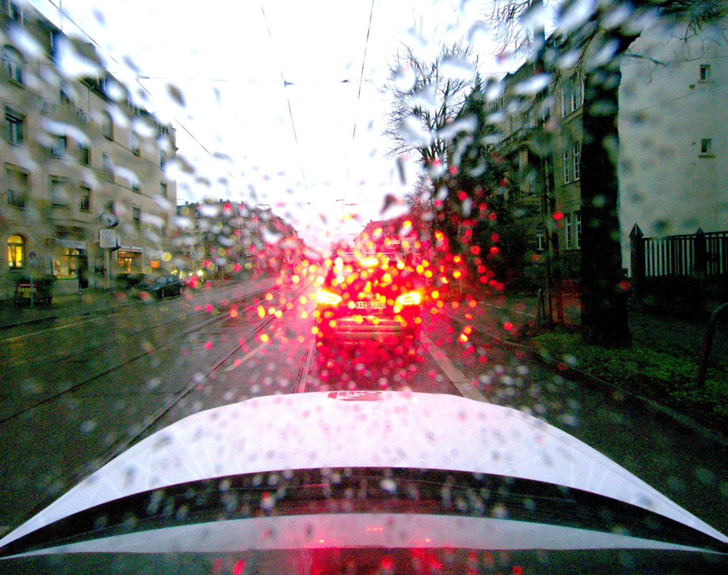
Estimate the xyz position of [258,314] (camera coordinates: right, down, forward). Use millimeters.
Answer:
(-3520, 851, 10965)

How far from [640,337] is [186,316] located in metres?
12.0

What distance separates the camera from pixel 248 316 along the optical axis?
1048 cm

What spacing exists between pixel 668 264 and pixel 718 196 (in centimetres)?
1468

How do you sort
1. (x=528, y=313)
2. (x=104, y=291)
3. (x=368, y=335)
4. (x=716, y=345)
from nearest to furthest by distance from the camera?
1. (x=368, y=335)
2. (x=716, y=345)
3. (x=528, y=313)
4. (x=104, y=291)

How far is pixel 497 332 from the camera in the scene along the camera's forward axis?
7.89 m

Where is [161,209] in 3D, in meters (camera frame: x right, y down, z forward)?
(-21.21, -8.00, 33.39)

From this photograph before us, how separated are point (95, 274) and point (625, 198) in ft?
114

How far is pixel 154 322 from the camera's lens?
976cm

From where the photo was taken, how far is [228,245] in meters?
54.9

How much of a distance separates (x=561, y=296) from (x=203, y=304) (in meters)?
14.3

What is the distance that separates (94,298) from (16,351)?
47.3ft

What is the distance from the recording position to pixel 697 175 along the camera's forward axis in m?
17.7

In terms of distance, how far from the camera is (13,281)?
17.5 meters

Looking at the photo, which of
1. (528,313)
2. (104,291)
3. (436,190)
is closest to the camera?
(528,313)

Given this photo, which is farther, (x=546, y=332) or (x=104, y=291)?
(x=104, y=291)

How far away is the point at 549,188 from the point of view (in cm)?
671

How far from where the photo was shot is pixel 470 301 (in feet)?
44.8

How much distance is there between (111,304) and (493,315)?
18.5 metres

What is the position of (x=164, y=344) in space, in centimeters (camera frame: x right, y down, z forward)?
(-417, 117, 684)

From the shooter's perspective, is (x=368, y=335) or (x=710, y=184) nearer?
(x=368, y=335)

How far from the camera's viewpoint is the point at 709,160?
17.8m

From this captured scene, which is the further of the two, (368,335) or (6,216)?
(6,216)
